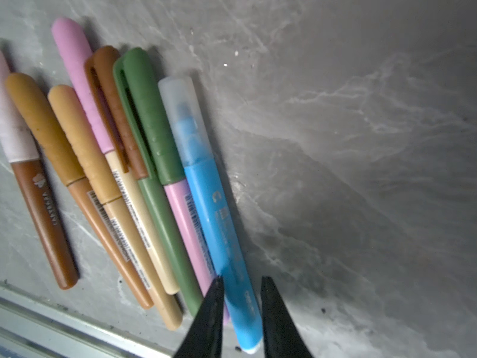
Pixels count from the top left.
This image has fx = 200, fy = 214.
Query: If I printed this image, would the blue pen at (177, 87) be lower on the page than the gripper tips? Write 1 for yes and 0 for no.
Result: 0
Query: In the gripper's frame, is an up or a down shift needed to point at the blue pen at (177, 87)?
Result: up
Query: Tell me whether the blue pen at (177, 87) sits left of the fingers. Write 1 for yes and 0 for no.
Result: 1
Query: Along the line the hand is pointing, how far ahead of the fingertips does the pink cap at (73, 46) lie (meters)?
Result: approx. 0.045 m
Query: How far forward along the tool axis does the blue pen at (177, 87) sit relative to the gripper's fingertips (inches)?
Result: approx. 1.3 in
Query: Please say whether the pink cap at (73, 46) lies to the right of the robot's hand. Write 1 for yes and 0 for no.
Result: 0
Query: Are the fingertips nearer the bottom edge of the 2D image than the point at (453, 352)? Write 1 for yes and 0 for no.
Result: 0
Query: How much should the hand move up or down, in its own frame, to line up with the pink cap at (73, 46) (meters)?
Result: 0.095 m up
